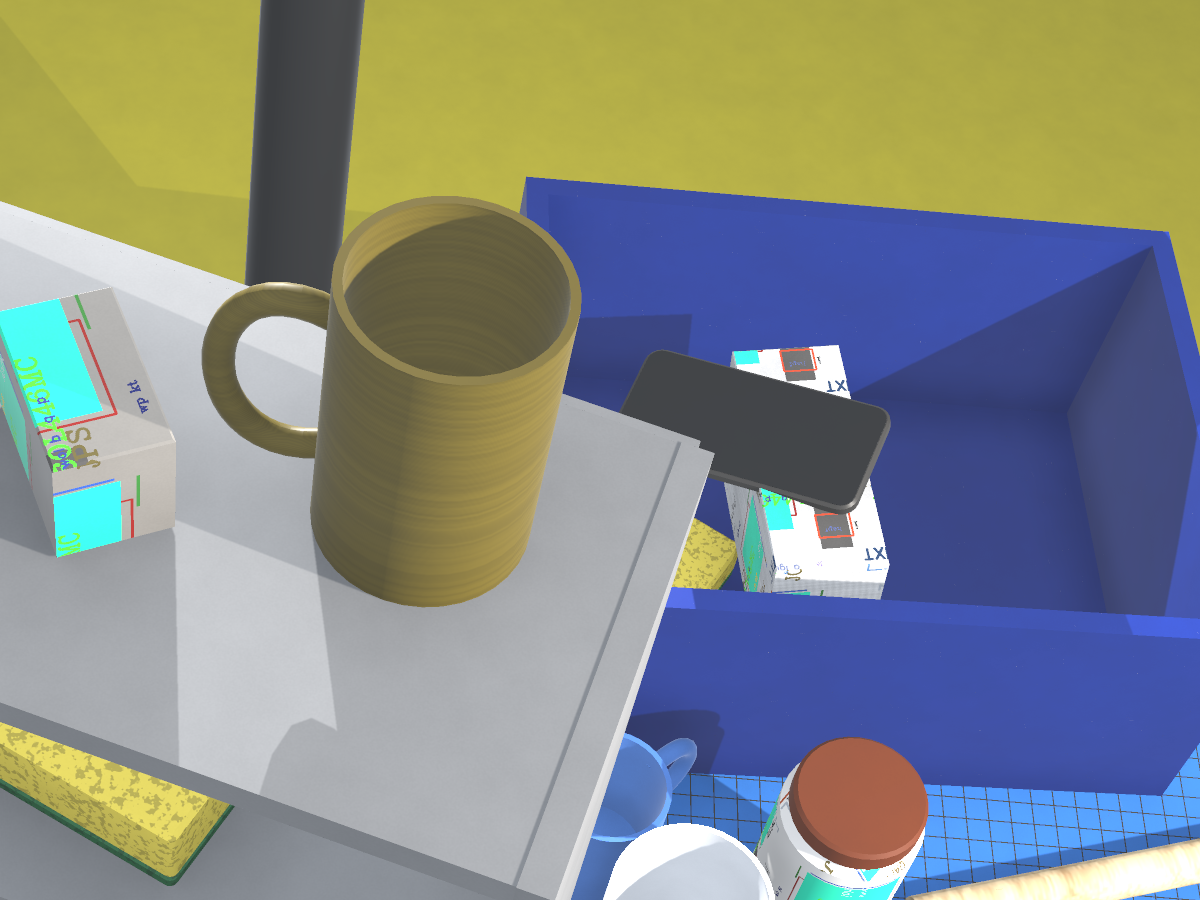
(1) Depth of the jar at (844,824) from the viewer? Tell me briefly.
Solution: Depth: 116 cm.
(2) What depth does the camera see the phone at (764,428) at? Tell me briefly.
Solution: 130 cm, roughly.
(3) What's the spatial distance between the mug at (404,432) and the jar at (844,824)? Tell me briefly.
Solution: The distance is about 58 cm.
(4) The box at (86,421) is how far from the camera? Tell me briefly.
Solution: The camera is 68 cm from the box at (86,421).
